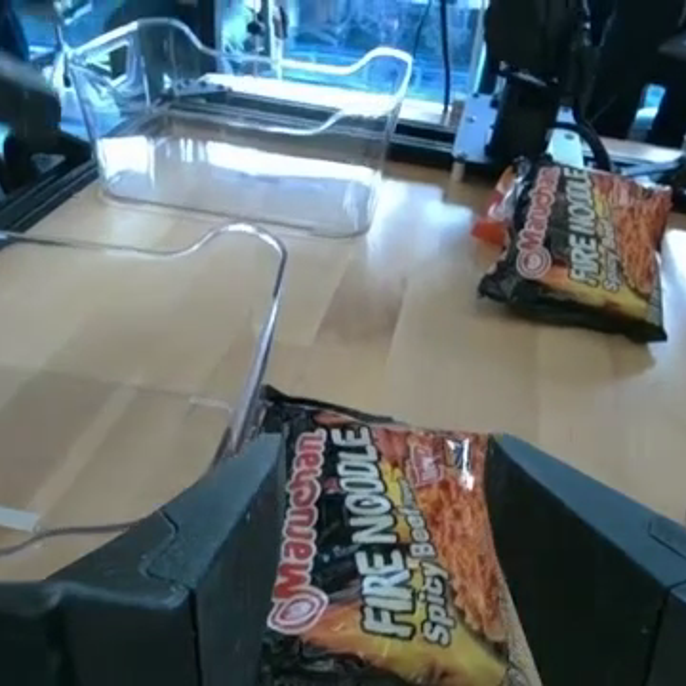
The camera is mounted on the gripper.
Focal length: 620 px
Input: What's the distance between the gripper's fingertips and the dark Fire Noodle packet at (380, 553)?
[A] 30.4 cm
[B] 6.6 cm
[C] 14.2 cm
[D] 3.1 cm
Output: C
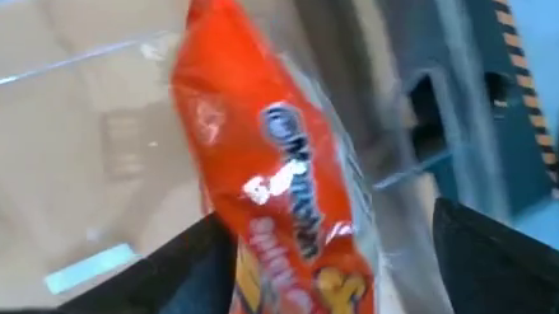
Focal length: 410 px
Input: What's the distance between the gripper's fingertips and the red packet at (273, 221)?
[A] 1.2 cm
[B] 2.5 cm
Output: B
